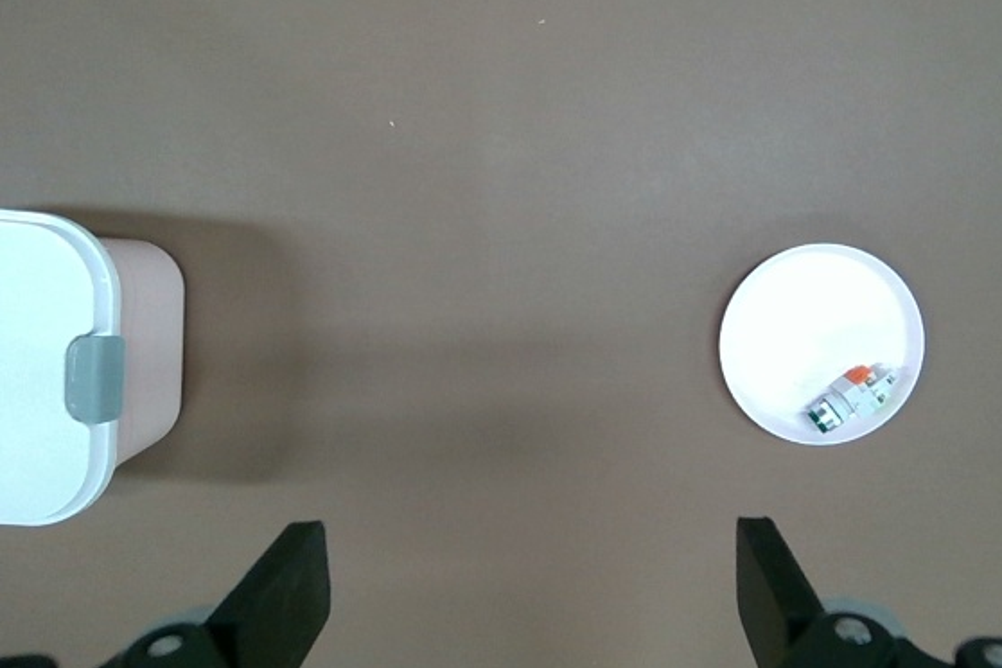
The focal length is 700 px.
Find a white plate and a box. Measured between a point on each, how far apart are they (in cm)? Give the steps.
White plate: pixel (791, 322), depth ≈ 64.0 cm
Box: pixel (47, 367), depth ≈ 50.9 cm
Difference in the image plane ≈ 58.9 cm
Depth difference = 64.0 - 50.9 = 13.1 cm
Total distance = √(difference in the image plane² + depth difference²) = √(58.9² + 13.1²) = 60.3 cm
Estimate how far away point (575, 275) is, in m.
0.648
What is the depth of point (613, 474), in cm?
65.8
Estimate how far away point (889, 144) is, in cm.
63.2
